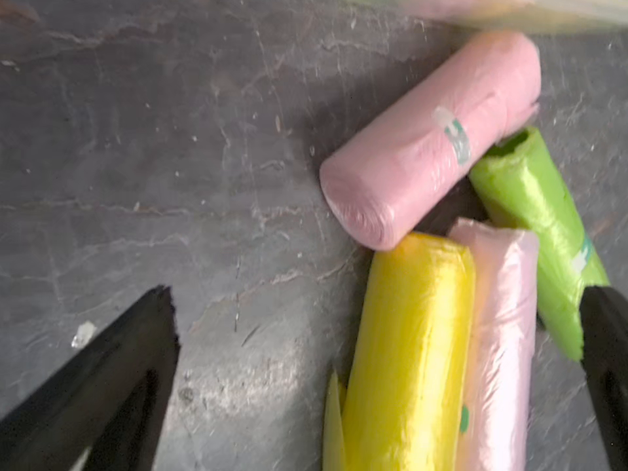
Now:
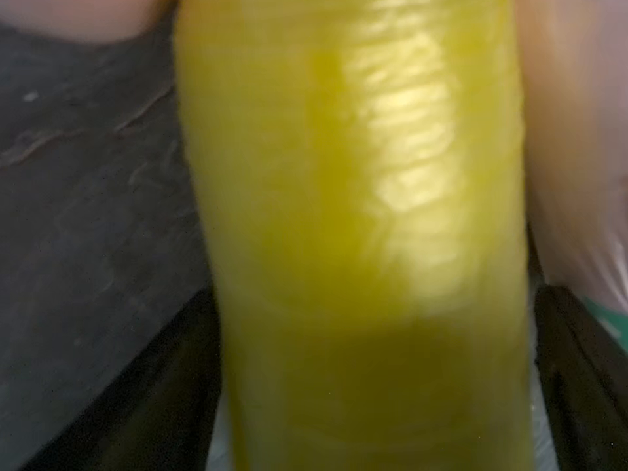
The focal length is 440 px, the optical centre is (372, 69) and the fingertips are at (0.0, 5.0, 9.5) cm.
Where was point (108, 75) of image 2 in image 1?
[324, 255]
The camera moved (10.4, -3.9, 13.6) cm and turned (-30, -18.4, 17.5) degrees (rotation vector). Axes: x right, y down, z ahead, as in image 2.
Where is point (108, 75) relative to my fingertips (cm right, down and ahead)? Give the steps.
Match in image 1: (324, 255)
Lens distortion: small
Without the rotation = (324, 255) rotated by (30, 18.4, -17.5) degrees = (488, 1)
Parallax in x = 488 - 108 = 380 px
Pixels from centre = 488 - 372 = 116 px
Depth = (focal length · move right - pixels from centre · move ahead) / parallax = (440 · 10.4 - 116 · 13.6) / 380 = (4576 - 1577.6) / 380 = 2998.4 / 380 = 7.9 cm
Right of the camera = (x - centre x) · depth / focal length = (108 - 372) · 7.9 / 440 = -4.7 cm
Down from the camera = (y - centre y) · depth / focal length = (75 - 69) · 7.9 / 440 = 0.1 cm
Offset = (right, down, depth) - fingertips = (-4.7, 0.1, 7.9) - (0.0, 5.0, 9.5) = (-4.7, -4.9, -1.6) cm
Between the fingers? no
